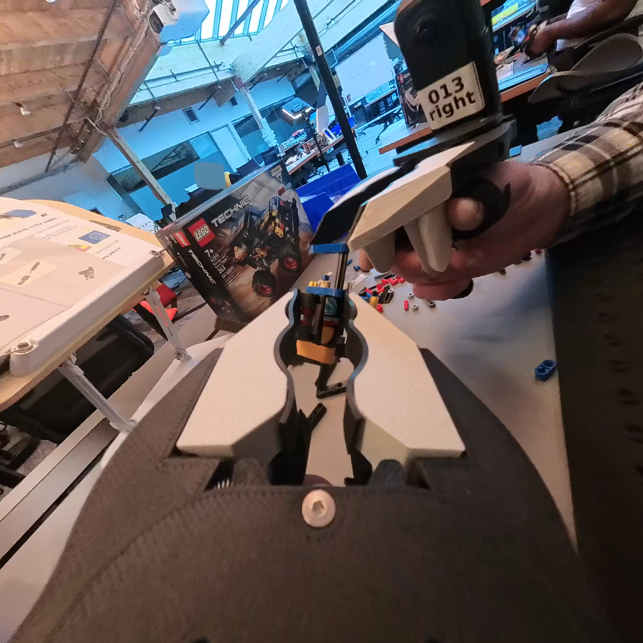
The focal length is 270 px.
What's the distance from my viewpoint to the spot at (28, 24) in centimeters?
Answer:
About 319.4 cm
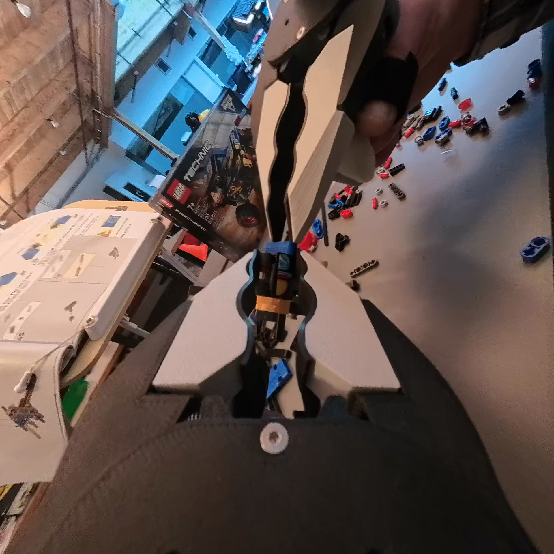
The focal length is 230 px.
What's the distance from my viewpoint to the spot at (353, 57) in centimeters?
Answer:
About 10.4 cm
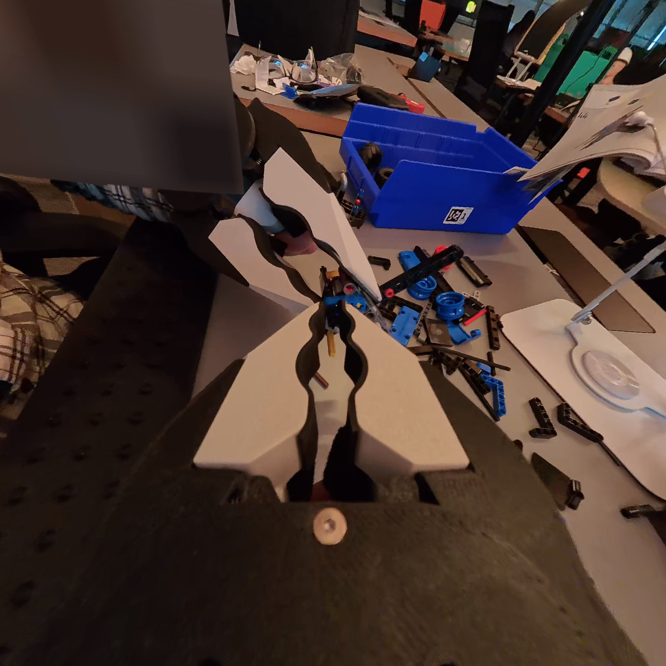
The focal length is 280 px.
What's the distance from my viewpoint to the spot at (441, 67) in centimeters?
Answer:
About 388.8 cm
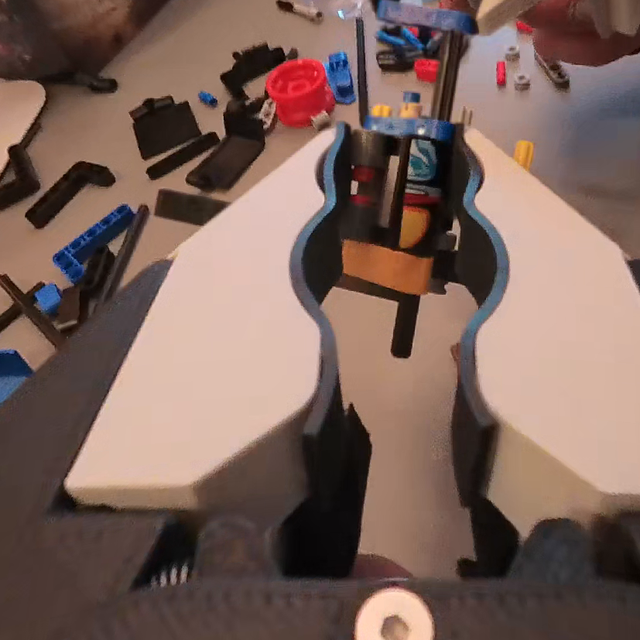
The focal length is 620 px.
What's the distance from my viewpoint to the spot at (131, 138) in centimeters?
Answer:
About 33.9 cm
